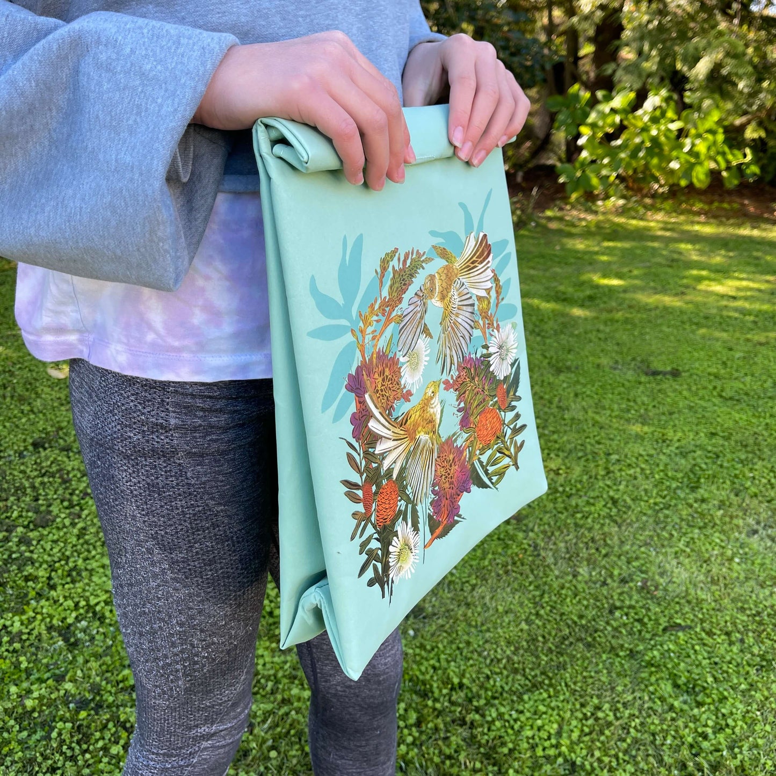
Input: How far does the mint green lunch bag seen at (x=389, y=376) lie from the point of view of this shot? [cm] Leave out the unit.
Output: 66.5
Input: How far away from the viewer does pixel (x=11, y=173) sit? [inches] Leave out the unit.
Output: 22.0
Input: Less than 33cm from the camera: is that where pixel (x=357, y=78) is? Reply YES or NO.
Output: NO
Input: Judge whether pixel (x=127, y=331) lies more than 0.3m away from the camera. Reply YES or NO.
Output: YES
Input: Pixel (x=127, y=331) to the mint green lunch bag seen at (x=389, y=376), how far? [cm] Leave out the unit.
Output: 15.2
